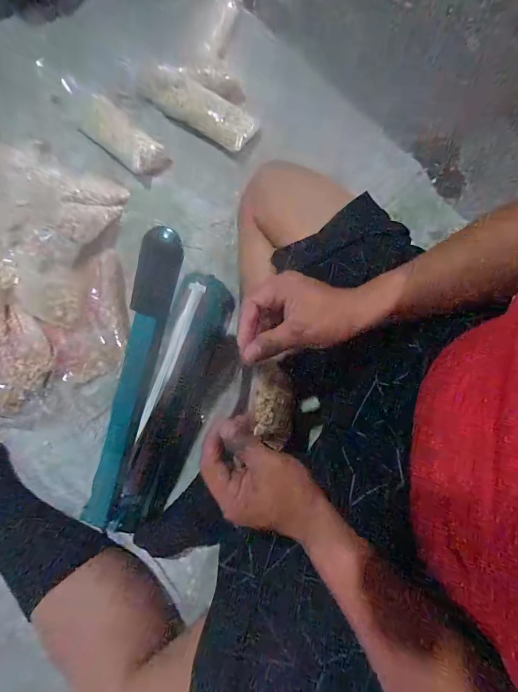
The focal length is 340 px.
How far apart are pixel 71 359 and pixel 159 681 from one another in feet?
1.418

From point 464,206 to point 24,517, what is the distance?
913mm

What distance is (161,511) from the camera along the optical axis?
1.615ft

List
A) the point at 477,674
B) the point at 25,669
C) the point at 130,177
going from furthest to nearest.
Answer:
the point at 130,177 > the point at 25,669 > the point at 477,674

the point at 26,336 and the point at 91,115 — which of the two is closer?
the point at 26,336

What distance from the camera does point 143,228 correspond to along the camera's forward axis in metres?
0.640

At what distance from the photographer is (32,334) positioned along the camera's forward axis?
1.699ft

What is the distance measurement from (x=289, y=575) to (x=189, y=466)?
20.9 cm

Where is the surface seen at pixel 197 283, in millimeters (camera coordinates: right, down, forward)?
(-94, -97, 524)

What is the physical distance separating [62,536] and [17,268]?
40.9cm

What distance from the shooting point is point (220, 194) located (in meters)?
0.654

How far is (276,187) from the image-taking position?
0.520 m

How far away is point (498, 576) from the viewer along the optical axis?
280mm

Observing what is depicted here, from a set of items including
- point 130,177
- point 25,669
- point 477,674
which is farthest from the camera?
point 130,177

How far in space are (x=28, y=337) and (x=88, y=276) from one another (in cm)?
12.7

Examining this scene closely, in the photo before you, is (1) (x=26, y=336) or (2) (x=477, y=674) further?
(1) (x=26, y=336)

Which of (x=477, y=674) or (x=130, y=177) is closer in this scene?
(x=477, y=674)

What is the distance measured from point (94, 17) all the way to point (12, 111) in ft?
1.145

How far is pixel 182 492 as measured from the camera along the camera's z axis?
51.3 cm

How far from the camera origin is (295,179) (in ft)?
1.713

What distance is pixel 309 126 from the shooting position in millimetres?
758

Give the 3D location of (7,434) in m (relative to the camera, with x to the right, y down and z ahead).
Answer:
(-0.399, 0.140, 0.540)

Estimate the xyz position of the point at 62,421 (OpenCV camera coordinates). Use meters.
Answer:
(-0.316, 0.122, 0.548)
